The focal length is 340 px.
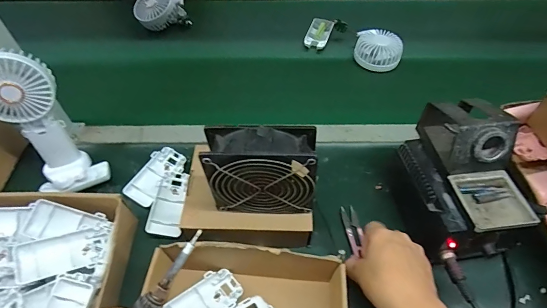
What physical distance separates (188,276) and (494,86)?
2.124 ft

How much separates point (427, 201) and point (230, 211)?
0.240 meters

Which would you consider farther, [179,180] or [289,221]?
[179,180]

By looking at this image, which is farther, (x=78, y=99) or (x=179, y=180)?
(x=78, y=99)

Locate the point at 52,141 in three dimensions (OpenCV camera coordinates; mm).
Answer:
(-309, -17, 482)

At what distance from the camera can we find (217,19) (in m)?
0.782

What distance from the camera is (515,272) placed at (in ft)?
1.424

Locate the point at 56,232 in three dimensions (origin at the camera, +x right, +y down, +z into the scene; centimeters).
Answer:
(-26.3, 9.5, 41.9)

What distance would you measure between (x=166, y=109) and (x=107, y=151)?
135 mm

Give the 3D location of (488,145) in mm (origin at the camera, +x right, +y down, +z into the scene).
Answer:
(240, -10, 384)

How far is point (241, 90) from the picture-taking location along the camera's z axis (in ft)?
2.168

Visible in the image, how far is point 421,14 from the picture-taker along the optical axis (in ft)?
2.605

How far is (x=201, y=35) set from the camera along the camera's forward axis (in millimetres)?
750

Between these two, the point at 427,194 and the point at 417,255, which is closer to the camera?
the point at 417,255

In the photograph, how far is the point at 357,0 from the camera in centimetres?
80.5

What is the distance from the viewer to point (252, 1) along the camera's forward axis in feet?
2.730

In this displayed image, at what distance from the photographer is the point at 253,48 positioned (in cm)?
75.3

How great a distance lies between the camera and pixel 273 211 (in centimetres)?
42.5

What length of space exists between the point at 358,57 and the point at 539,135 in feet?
1.067

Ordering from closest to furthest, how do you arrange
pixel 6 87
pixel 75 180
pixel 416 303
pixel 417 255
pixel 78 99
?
pixel 416 303 → pixel 417 255 → pixel 6 87 → pixel 75 180 → pixel 78 99

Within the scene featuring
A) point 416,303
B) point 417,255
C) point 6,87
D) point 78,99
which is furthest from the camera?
point 78,99

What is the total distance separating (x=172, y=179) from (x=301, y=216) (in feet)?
0.662

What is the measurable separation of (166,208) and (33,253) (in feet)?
0.510
